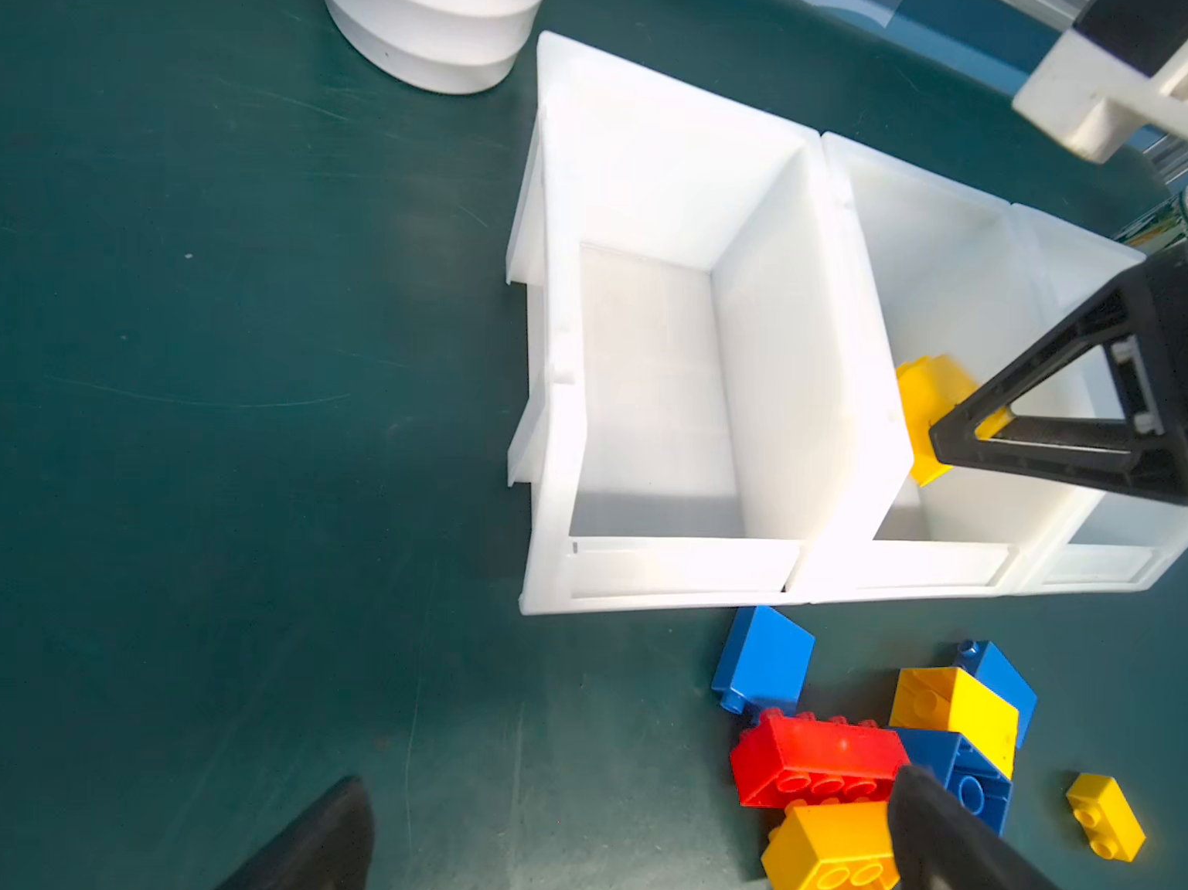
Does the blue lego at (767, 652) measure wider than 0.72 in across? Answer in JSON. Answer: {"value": true}
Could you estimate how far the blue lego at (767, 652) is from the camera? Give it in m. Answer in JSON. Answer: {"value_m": 0.215}
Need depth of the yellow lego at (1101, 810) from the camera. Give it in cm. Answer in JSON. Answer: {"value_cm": 26.2}
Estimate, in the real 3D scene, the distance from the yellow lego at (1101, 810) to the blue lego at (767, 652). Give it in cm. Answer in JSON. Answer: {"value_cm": 20.9}
